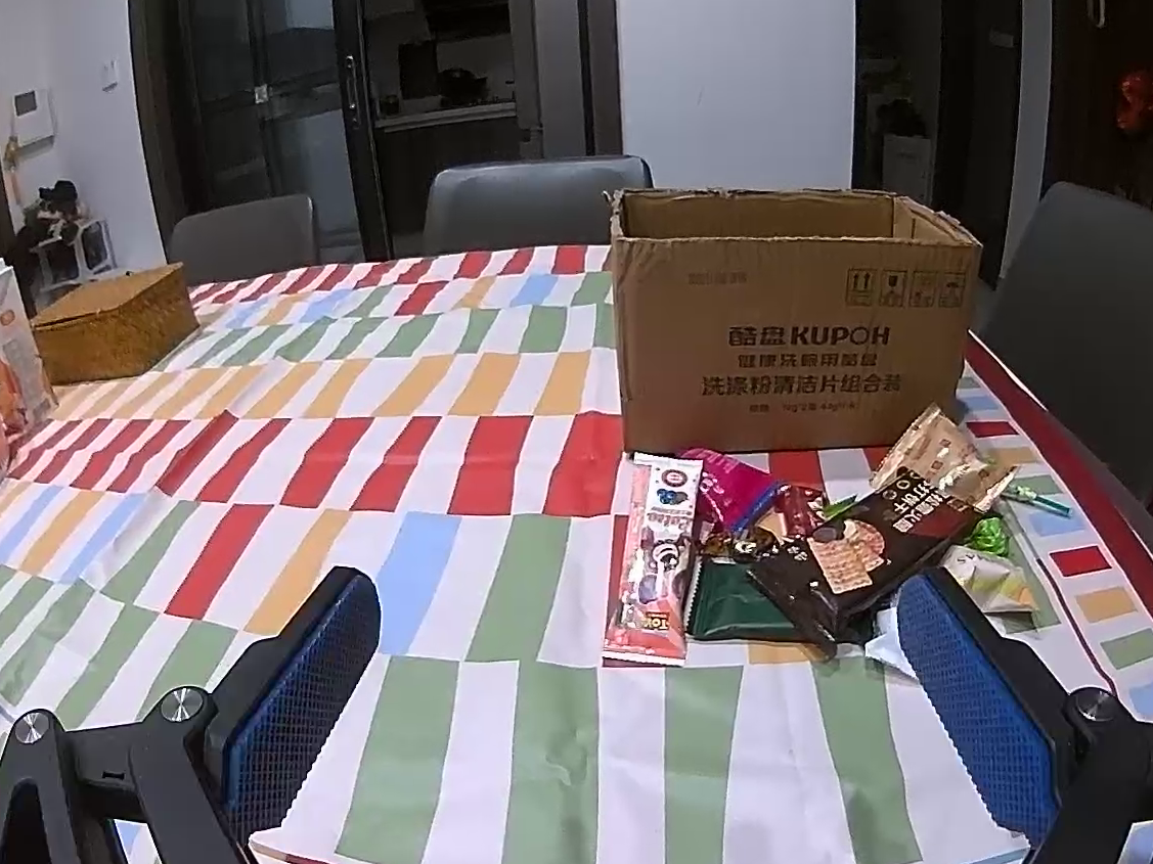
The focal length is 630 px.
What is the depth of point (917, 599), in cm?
10.0
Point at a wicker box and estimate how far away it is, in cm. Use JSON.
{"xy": [115, 323], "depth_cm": 55.6}
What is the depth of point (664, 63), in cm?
139.2
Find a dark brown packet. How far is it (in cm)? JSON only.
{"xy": [851, 563], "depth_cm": 28.8}
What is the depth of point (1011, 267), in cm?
86.5
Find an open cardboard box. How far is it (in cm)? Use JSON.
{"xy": [795, 333], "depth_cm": 37.3}
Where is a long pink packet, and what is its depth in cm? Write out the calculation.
Pixel: (652, 558)
Endpoints: (618, 557), (689, 563)
Span in the image = √((689 - 618)² + (563 - 557)²) = 71 px
True span ≈ 3.7 cm
Depth = focal length · true span / span in the image = 630 · 3.7 / 71 = 32.8 cm
